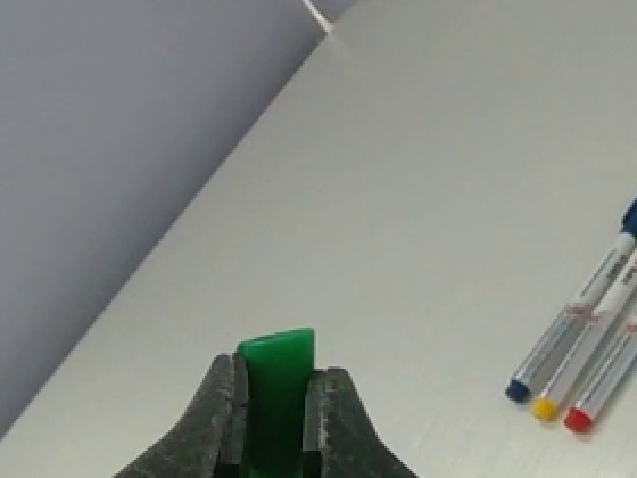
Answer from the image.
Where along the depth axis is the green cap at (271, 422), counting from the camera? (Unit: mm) 140
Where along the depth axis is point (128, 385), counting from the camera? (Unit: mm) 661
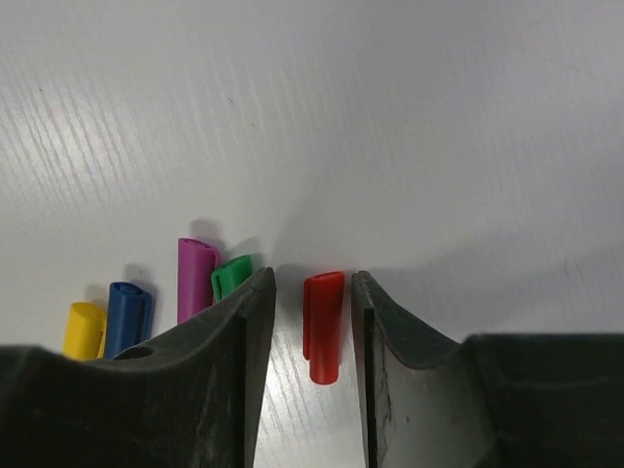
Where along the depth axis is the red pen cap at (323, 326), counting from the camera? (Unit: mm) 148
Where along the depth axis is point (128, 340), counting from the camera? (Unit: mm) 154
